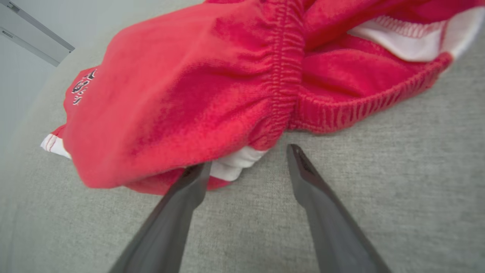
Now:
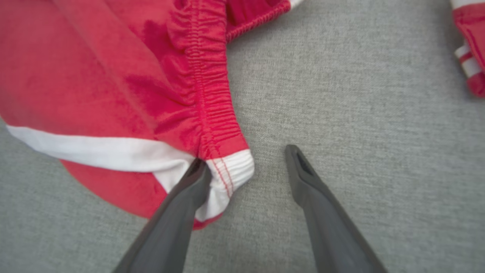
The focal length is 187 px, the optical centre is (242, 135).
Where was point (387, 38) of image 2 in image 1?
out of view
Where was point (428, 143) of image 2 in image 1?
out of view
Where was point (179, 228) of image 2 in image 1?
on the gripper
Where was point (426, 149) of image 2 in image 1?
out of view
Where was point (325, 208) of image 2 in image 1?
on the gripper
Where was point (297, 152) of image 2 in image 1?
on the gripper
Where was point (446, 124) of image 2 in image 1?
out of view
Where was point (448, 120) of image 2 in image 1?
out of view
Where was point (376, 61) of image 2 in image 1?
out of view
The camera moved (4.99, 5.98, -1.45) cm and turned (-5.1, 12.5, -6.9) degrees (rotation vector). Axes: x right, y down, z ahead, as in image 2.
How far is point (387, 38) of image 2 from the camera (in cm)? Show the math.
In image 1: out of view, so can't triangulate
Depth by eye ≈ 10.6 cm
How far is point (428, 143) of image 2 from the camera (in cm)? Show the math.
In image 1: out of view, so can't triangulate
Depth by eye ≈ 8.6 cm
